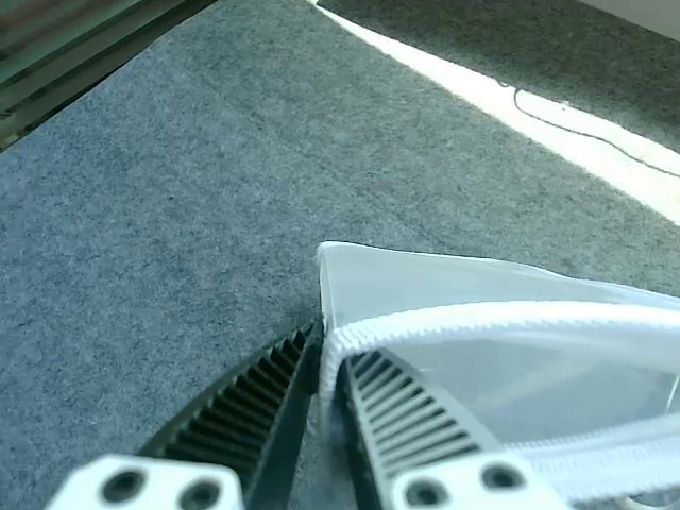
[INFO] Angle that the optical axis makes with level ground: 62°
